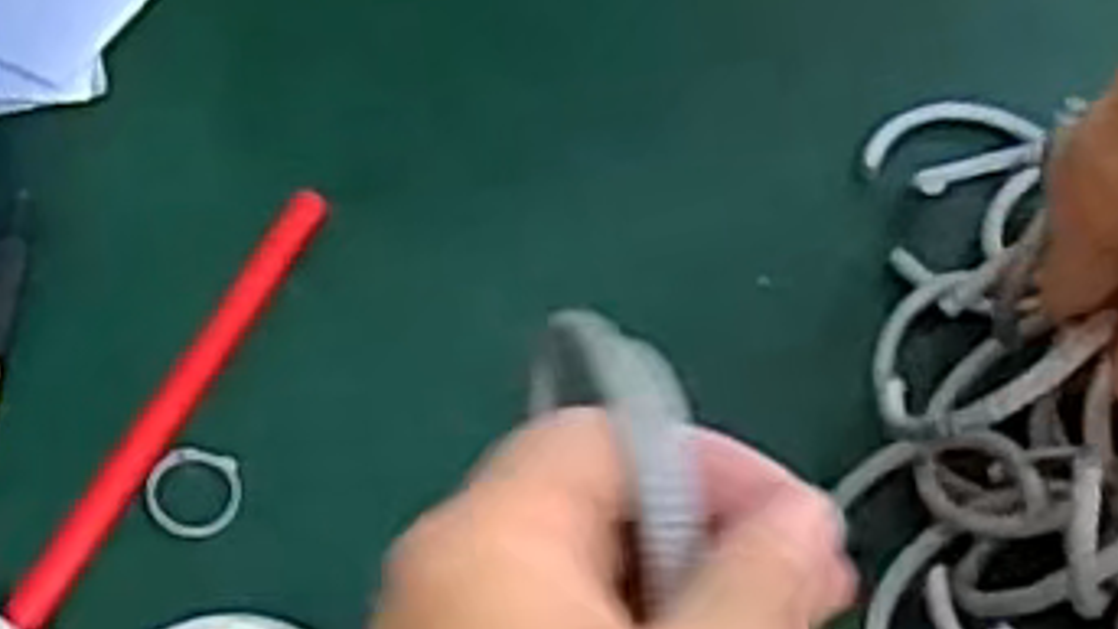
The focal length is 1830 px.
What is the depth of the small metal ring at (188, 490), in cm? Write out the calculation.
Edges: (142, 494), (243, 494)
Physical size ≈ 2.3 cm
Apparent size = 243 - 142 = 101 px
Distance from the camera = focal length × physical size / apparent size = 1830 × 2.3 / 101 = 41.7 cm
